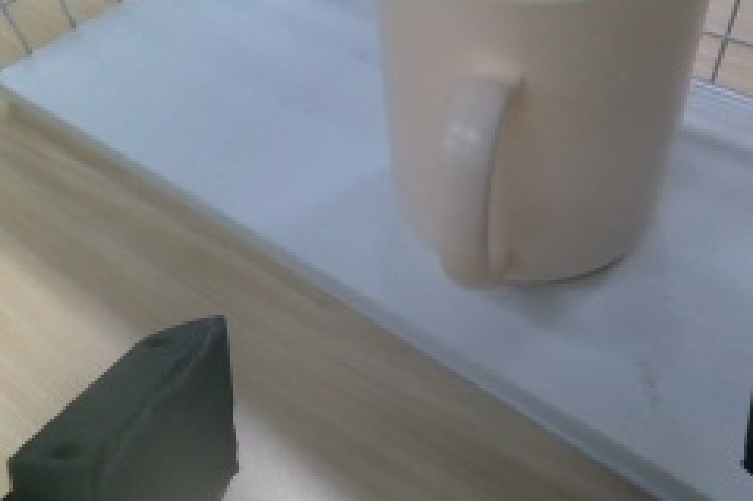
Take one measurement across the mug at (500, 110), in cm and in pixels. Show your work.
Physical size ≈ 7.2 cm
Endpoints: (389, 110), (678, 110)
Size in pixels = 678 − 389 = 289 px
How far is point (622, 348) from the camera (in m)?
0.188
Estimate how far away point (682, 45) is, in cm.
15.2
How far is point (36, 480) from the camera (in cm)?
6.3
